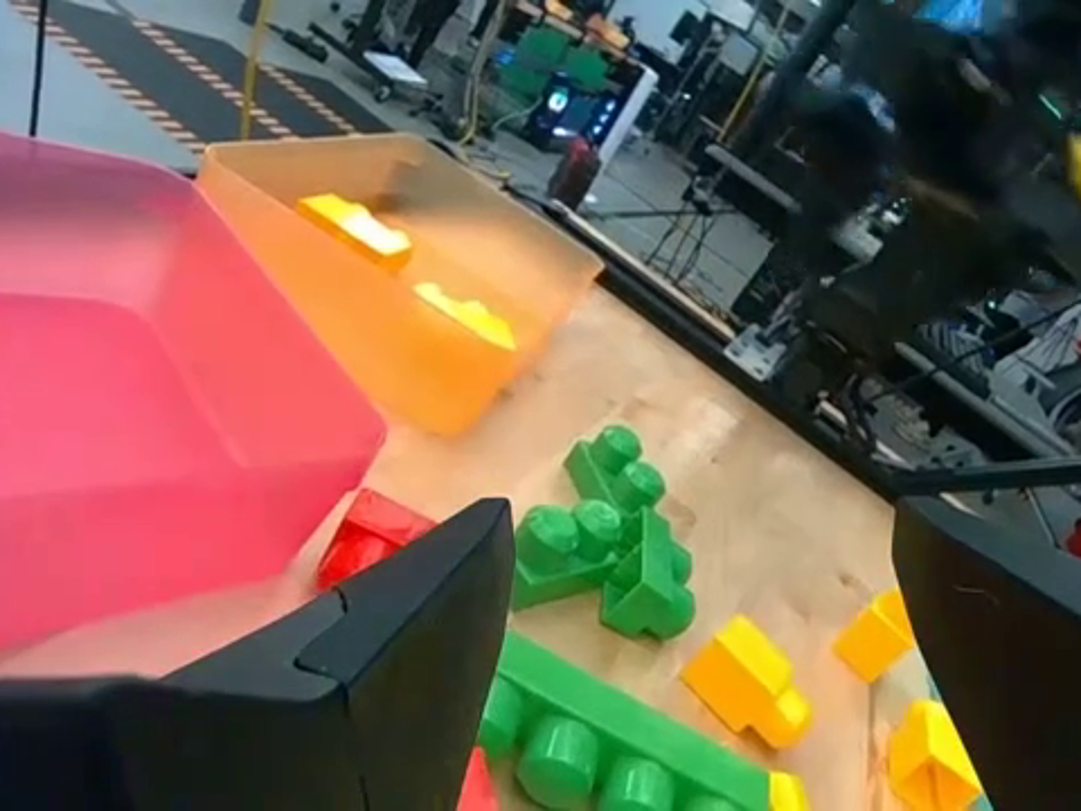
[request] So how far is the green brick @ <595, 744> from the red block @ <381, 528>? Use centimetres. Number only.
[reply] 11.1
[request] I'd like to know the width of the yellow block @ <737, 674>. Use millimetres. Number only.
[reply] 58
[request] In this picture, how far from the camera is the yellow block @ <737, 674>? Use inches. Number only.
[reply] 13.3
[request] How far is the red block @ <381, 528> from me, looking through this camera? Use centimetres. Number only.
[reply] 27.3
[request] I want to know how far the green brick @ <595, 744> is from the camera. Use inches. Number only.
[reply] 10.2
